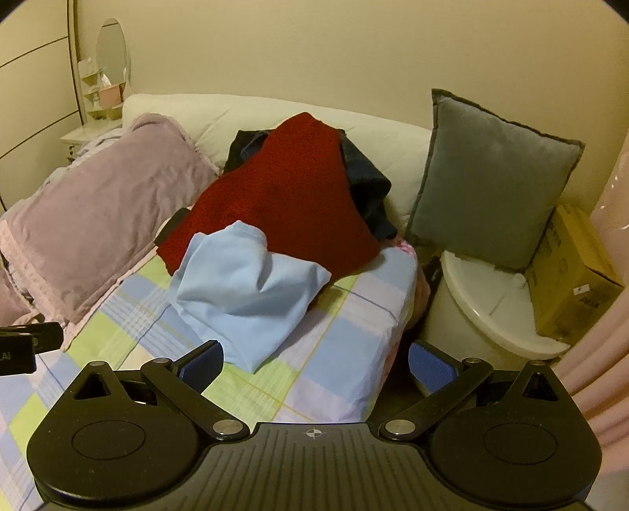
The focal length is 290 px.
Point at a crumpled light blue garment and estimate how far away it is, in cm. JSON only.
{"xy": [247, 291], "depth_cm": 47.0}
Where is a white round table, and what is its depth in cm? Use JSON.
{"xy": [495, 306], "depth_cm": 61.7}
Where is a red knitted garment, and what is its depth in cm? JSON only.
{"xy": [283, 196], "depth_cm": 57.7}
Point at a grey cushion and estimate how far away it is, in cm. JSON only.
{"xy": [491, 184], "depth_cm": 57.1}
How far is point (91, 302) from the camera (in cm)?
57.4
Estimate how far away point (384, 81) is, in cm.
68.9
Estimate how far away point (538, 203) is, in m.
0.55
